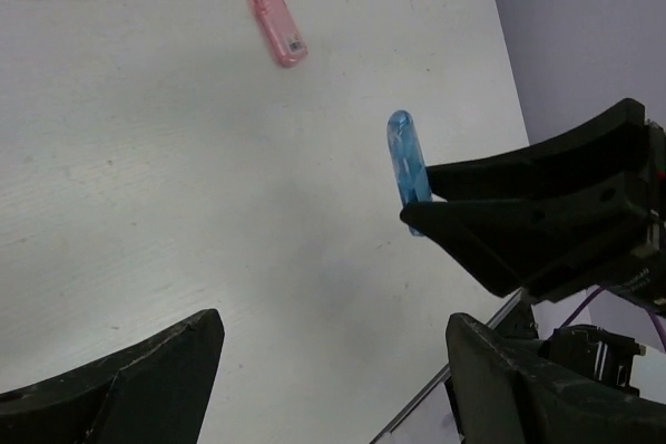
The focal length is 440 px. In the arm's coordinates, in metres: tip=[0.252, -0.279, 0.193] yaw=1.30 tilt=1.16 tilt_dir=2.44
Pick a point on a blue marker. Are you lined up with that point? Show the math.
Blue marker: pixel (404, 147)
Where the gripper would land if it went straight down: (151, 318)
Offset right in the picture: about 0.087 m
Offset up in the picture: about 0.096 m
Picture right, in the arm's axes = (cos(yaw), sin(yaw)) = (cos(1.30), sin(1.30)) = (0.267, 0.964)
Picture up, in the arm's axes = (-sin(yaw), cos(yaw)) = (-0.964, 0.267)
Move = offset right * picture right + offset up * picture up = 0.087 * (0.267, 0.964) + 0.096 * (-0.964, 0.267) = (-0.069, 0.110) m
Target = tip + move = (0.252, -0.279) + (-0.069, 0.110) = (0.183, -0.169) m
Length of the move = sqrt((-0.069)^2 + 0.110^2) = 0.130 m
Lined up (within 0.02 m)? 0.130 >= 0.02, so no
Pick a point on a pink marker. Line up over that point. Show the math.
Pink marker: pixel (278, 25)
Where the gripper would land if it went straight down: (151, 318)
Offset right in the picture: about 0.075 m
Offset up in the picture: about 0.221 m
Picture right, in the arm's axes = (cos(yaw), sin(yaw)) = (cos(1.30), sin(1.30)) = (0.267, 0.964)
Picture up, in the arm's axes = (-sin(yaw), cos(yaw)) = (-0.964, 0.267)
Move = offset right * picture right + offset up * picture up = 0.075 * (0.267, 0.964) + 0.221 * (-0.964, 0.267) = (-0.193, 0.131) m
Target = tip + move = (0.252, -0.279) + (-0.193, 0.131) = (0.059, -0.148) m
Length of the move = sqrt((-0.193)^2 + 0.131^2) = 0.233 m
Already lined up (within 0.02 m)? 0.233 >= 0.02, so no
